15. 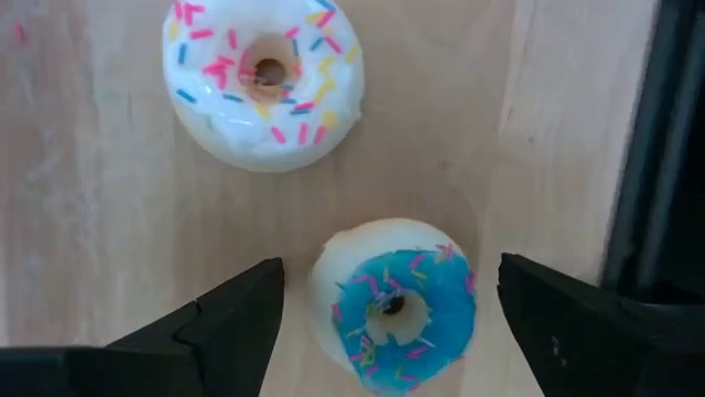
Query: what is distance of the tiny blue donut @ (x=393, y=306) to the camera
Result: 102 mm
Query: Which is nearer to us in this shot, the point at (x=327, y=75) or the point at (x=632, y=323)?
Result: The point at (x=632, y=323)
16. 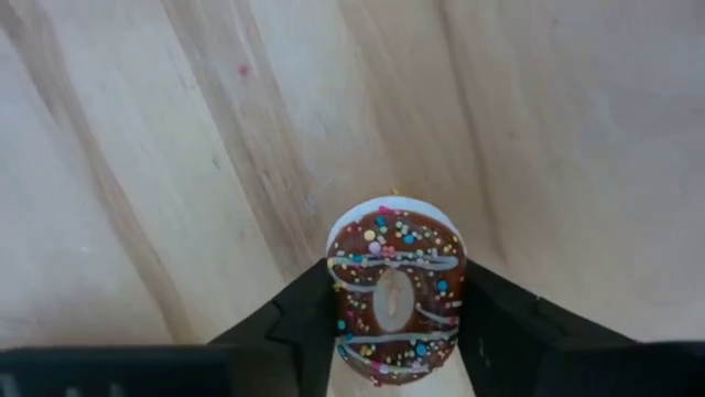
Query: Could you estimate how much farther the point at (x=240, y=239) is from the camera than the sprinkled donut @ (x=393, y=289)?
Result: 29 mm
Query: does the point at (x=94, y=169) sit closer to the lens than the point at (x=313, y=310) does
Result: No
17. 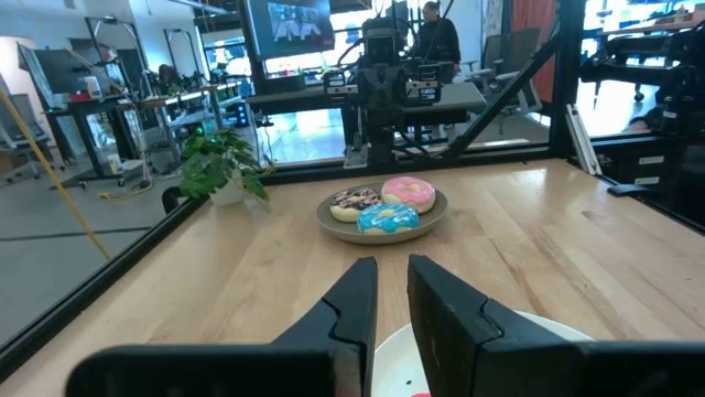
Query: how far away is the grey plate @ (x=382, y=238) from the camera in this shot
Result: 442 mm
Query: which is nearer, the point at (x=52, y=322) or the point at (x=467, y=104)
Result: The point at (x=52, y=322)
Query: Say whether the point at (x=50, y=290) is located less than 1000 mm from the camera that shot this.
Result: No
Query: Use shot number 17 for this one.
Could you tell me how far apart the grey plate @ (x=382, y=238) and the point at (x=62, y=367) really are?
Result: 340 mm
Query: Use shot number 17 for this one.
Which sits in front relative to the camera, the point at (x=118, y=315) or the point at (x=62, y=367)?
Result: The point at (x=62, y=367)
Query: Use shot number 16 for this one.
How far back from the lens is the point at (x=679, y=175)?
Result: 105 mm
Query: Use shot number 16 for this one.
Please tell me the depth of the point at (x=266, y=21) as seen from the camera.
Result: 96 mm
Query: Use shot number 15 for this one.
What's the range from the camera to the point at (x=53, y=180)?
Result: 97 mm
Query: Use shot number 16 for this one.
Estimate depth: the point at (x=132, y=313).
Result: 124 mm
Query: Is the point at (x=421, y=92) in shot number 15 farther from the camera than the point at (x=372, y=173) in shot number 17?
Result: No
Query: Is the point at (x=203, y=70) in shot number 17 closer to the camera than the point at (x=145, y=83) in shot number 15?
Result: No
